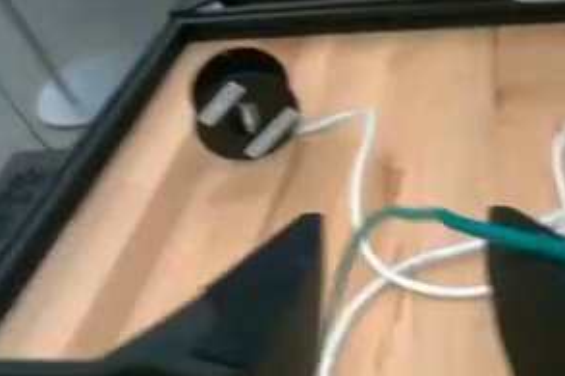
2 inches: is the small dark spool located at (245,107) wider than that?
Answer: Yes
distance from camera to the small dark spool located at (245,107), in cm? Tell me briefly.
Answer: The small dark spool located at (245,107) appears at a camera distance of 39.5 centimeters.
